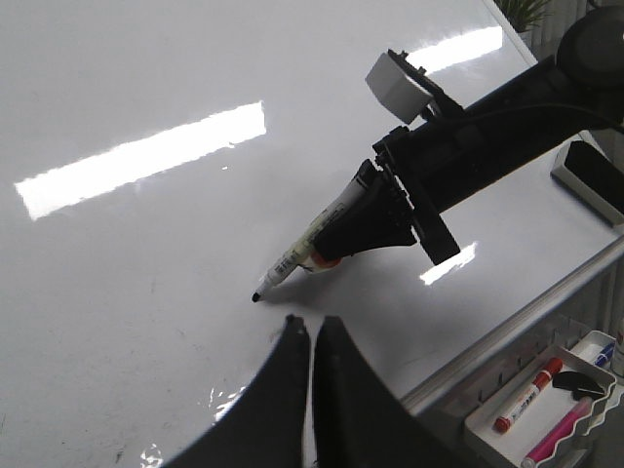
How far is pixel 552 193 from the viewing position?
1.907 feet

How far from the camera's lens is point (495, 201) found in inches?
21.14

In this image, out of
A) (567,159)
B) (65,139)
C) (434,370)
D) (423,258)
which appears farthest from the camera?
(567,159)

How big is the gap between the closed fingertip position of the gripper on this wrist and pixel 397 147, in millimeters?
229

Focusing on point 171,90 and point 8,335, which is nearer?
point 8,335

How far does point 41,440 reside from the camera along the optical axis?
0.290 metres

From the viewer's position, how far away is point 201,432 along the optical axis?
0.326 metres

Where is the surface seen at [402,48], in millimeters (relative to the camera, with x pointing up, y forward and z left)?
(201, 583, -108)

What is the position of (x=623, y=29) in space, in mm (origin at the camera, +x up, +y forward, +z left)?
(106, 277, -178)

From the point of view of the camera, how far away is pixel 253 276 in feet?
1.271

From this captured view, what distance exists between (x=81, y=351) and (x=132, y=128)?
0.578 ft

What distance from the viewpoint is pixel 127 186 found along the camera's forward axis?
0.371m

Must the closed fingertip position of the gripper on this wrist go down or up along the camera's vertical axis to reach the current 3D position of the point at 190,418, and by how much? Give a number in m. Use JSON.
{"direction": "down", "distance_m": 0.105}

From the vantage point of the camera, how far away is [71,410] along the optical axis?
30.2 cm

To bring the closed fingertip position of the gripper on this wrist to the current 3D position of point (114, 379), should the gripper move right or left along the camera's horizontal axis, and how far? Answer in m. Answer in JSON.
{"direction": "left", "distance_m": 0.130}

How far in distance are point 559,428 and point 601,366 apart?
17.2cm

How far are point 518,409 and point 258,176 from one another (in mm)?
406

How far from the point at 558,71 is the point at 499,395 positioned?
0.406 metres

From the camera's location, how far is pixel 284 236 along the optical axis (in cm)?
41.4

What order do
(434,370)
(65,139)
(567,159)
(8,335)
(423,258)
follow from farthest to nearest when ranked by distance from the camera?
(567,159) → (423,258) → (434,370) → (65,139) → (8,335)

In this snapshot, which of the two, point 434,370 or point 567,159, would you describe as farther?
point 567,159

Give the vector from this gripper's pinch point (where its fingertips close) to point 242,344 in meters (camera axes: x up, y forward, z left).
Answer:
(-0.064, 0.245, 0.052)

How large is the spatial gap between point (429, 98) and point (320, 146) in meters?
0.195

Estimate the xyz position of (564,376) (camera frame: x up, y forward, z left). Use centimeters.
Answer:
(-20.2, 60.5, -31.3)

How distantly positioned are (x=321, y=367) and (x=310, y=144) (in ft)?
1.269

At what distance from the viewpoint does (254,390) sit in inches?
3.11

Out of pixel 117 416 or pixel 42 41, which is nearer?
pixel 117 416
